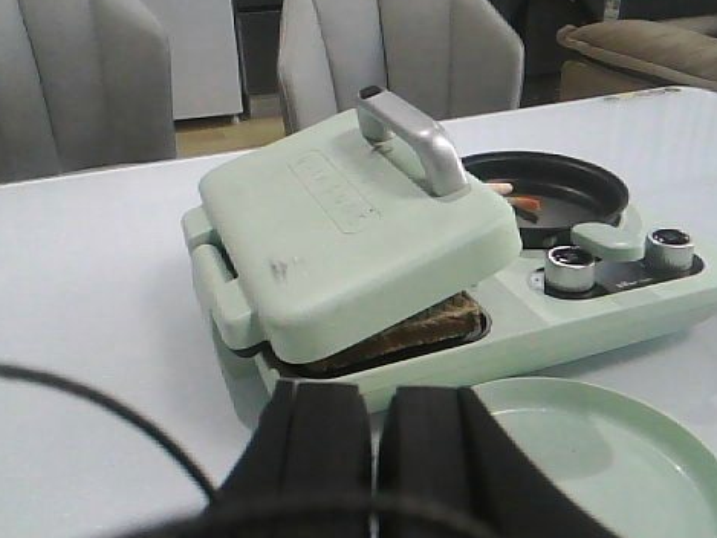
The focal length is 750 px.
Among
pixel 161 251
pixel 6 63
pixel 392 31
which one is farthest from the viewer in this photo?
pixel 6 63

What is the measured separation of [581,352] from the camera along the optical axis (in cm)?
50.1

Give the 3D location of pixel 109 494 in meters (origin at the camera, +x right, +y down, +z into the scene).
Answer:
(-0.144, 0.130, 0.444)

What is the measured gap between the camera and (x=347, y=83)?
1428 mm

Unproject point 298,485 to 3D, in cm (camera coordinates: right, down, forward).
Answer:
(-0.7, 2.5, 8.8)

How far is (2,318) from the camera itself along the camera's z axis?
61.7cm

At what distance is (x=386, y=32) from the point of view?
1.451m

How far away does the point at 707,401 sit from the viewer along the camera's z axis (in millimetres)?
496

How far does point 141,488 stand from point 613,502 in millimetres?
270

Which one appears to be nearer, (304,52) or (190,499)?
(190,499)

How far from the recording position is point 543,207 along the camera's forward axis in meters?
0.641

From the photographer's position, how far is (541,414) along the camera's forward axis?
18.84 inches

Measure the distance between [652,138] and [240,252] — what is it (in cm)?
66.1

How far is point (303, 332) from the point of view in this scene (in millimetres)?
417

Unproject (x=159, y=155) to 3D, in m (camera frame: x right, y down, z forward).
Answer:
(-0.451, -0.259, 1.723)

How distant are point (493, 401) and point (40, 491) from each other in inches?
10.87

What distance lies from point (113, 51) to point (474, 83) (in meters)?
0.778

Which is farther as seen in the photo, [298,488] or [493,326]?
[493,326]

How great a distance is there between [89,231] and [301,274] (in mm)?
390

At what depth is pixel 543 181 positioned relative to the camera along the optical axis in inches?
26.88

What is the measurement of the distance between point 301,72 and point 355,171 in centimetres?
86.4

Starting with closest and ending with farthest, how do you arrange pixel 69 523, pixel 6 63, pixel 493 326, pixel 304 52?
pixel 69 523 → pixel 493 326 → pixel 304 52 → pixel 6 63
